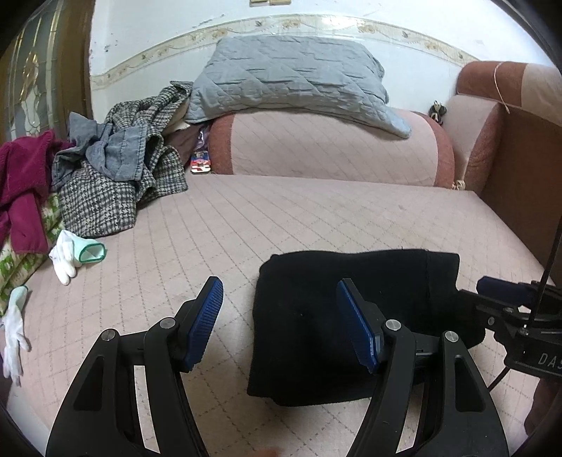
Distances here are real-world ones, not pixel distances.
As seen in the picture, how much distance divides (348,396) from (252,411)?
0.078 meters

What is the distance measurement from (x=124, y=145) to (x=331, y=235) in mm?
488

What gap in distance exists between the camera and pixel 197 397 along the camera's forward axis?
13.3 cm

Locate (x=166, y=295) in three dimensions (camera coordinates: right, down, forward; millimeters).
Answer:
(-137, 80, 232)

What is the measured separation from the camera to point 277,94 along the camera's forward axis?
508 millimetres

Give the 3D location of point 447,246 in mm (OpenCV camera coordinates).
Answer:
(294, 28, 289)

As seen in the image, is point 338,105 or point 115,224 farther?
point 338,105

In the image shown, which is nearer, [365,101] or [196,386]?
[196,386]

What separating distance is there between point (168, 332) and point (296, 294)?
12.1cm

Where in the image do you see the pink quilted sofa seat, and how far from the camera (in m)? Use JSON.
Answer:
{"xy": [299, 218], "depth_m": 0.375}

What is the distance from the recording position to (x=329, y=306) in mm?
162

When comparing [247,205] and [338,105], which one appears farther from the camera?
[338,105]

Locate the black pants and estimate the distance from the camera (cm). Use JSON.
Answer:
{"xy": [310, 322], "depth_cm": 15.0}

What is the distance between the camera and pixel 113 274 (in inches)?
9.96

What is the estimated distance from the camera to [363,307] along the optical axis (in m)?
0.087

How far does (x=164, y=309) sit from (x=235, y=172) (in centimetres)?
47.9

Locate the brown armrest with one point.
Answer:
[520, 176]

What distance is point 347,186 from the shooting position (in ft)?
1.622

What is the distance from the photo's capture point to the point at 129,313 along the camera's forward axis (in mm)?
200

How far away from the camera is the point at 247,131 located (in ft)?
1.863

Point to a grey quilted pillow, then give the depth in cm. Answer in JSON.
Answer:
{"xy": [292, 77], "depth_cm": 47.2}
